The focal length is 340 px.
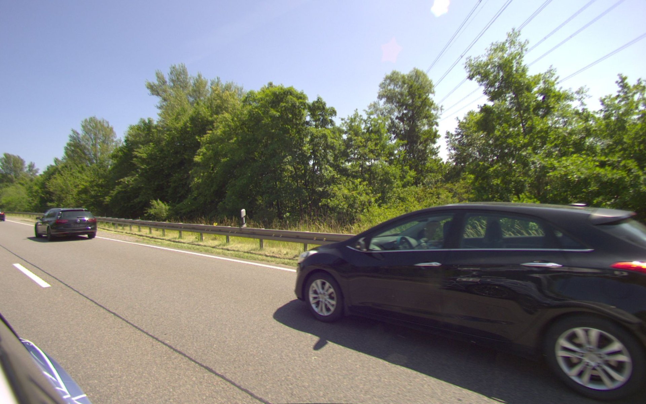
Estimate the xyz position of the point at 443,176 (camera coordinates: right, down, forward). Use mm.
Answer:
(8267, -1536, 22176)

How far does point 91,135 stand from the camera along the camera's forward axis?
71.6 metres

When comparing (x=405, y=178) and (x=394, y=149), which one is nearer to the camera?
(x=394, y=149)

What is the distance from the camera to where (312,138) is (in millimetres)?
21475

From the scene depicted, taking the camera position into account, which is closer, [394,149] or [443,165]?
[394,149]

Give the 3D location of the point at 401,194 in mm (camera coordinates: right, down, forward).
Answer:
(5532, -396, 22205)

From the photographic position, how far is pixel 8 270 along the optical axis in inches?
323

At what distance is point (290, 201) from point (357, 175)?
5274 millimetres

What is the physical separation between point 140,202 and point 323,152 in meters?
21.4

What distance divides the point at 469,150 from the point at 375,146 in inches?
223

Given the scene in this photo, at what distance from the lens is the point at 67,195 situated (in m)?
58.1

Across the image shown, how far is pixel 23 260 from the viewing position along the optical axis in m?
9.64

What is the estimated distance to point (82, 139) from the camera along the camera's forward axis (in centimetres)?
6767

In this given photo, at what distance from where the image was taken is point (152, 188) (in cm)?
3120

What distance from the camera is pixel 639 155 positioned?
27.7ft

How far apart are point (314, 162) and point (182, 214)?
14068 millimetres

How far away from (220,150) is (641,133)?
2043cm

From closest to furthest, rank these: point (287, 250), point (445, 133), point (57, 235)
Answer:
point (287, 250) < point (57, 235) < point (445, 133)

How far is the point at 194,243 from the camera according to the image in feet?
43.1

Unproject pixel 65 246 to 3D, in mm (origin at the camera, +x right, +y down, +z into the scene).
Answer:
(-10080, 1766, 13381)

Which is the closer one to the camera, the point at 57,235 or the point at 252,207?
the point at 57,235

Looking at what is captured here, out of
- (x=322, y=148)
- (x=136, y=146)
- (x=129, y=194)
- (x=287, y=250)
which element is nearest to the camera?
(x=287, y=250)

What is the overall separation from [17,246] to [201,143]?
13917 mm
